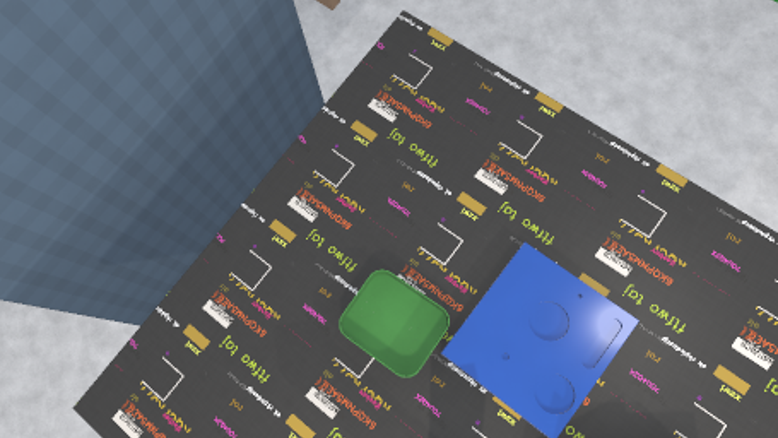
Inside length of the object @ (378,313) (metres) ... 0.106
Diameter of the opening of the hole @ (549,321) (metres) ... 0.045
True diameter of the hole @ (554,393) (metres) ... 0.043
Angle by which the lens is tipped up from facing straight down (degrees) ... 16
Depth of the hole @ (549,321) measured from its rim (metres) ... 0.006
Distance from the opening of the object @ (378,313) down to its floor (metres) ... 0.022
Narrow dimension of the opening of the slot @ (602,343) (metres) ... 0.015
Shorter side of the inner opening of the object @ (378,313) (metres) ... 0.090
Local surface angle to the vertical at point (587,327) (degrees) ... 89
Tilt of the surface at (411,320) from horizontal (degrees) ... 0
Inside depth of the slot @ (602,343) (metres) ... 0.005
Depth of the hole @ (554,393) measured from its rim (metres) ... 0.006
